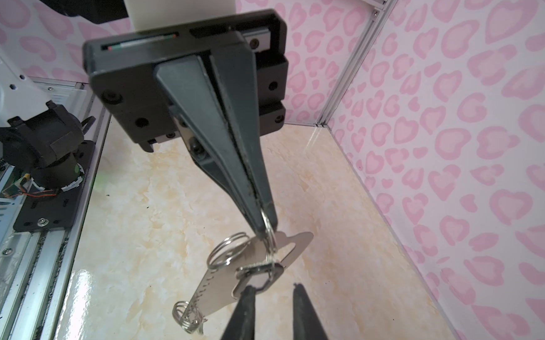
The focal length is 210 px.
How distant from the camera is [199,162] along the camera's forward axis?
12.9 centimetres

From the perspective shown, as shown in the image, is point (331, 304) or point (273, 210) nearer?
point (273, 210)

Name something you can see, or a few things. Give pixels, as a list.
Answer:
- keyring (216, 288)

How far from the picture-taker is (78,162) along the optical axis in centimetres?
43.3

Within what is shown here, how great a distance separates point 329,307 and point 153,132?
0.434 meters

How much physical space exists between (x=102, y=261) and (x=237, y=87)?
1.325ft

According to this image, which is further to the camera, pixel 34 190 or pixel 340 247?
pixel 340 247

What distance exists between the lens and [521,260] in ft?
1.276

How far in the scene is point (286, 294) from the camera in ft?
1.303

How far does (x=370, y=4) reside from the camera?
2.009 ft

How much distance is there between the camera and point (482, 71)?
45.0 centimetres

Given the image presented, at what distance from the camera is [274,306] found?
1.241ft

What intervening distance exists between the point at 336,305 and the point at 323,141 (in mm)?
512

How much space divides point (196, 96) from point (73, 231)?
0.427 metres

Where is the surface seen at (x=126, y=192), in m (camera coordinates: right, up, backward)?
(-0.299, -0.045, -0.430)

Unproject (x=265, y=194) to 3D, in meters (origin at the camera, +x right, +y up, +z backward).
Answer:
(-0.003, -0.010, -0.090)

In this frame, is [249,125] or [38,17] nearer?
[249,125]

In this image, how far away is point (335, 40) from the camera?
27.29 inches
